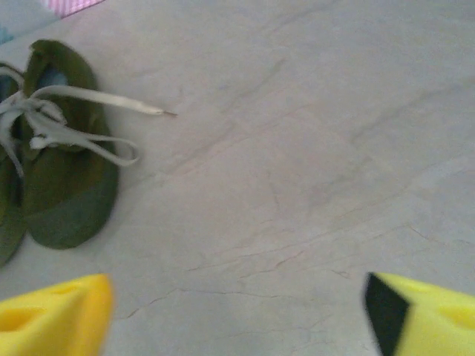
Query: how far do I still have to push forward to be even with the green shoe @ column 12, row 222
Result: 18.4 centimeters
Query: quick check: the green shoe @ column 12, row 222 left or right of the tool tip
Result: left
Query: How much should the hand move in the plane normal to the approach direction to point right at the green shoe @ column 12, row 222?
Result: 23.7 centimeters to the left and 10.4 centimeters down
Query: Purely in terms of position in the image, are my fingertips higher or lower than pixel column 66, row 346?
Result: higher
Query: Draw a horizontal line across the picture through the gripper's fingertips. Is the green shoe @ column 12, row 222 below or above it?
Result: above
